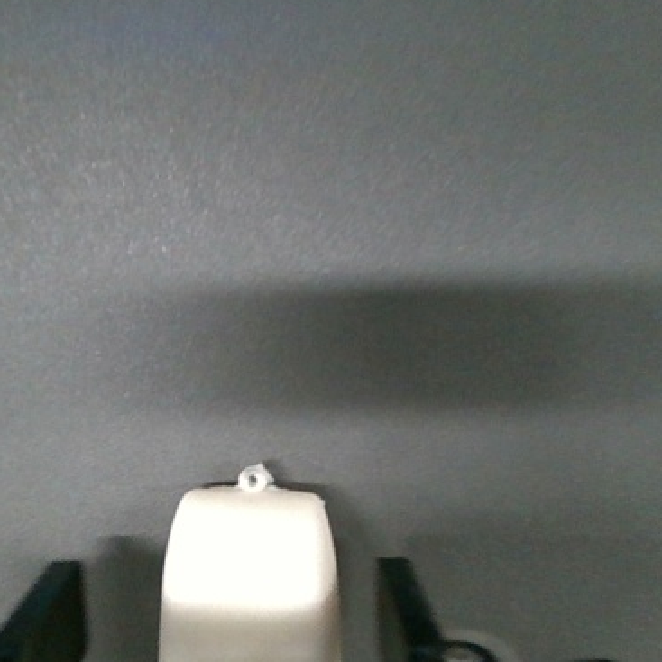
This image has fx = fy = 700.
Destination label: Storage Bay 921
Q1. sideways + vertical offset from gripper axis to the spot located at (251, 619)
A1. Right: 0.006 metres, then up: 0.014 metres

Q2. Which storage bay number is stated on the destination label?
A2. Storage Bay 921.

Q3. I want to know how far the spot located at (251, 619) is from the camera.
A3. 0.134 metres

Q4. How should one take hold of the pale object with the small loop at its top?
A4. Grip it gently by its sides.

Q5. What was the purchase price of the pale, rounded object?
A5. The photo cannot tell.

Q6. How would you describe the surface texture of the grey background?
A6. The grey surface has a fine, slightly speckled grain.

